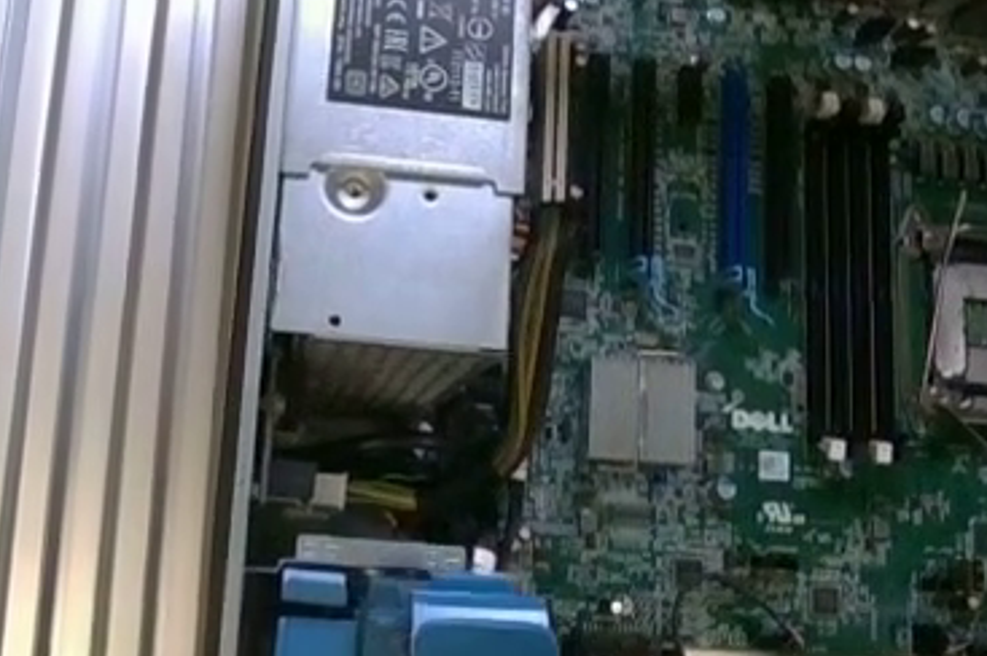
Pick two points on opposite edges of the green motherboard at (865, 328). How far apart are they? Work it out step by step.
Real span ≈ 28.4 cm
Endpoints: (848, 655), (882, 2)
Span in the image = √((882 − 848)² + (655 − 2)²) = 654 px
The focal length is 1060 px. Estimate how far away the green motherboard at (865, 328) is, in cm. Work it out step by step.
Depth = focal length × real span ÷ span in the image = 1060 × 28.4 ÷ 654 = 46.0 cm
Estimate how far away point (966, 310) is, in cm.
45.4
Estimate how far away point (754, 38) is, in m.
0.468
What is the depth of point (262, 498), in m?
0.285
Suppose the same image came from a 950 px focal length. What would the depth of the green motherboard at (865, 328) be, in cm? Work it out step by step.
Depth = focal length × real span ÷ span in the image = 950 × 28.4 ÷ 654 = 41.3 cm
